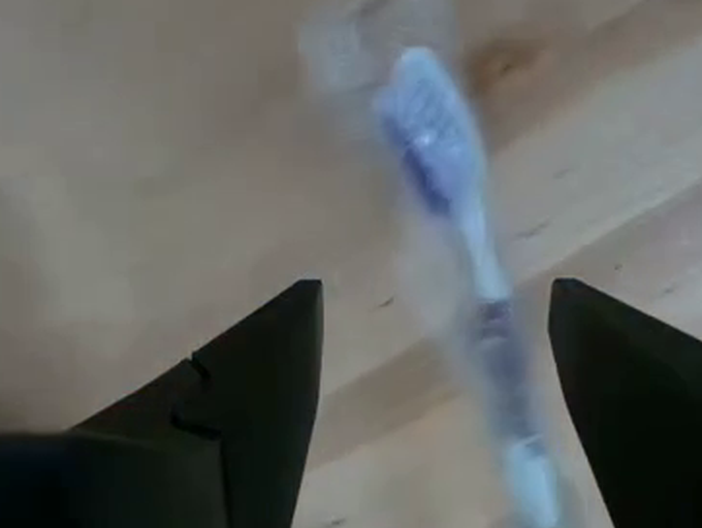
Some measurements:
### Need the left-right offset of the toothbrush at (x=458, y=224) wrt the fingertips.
0.8 cm right

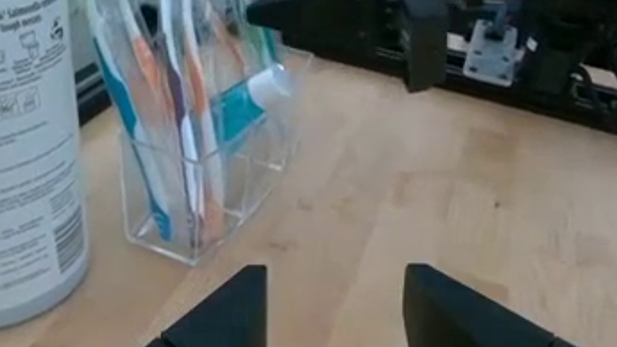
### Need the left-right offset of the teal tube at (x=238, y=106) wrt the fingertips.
3.7 cm left

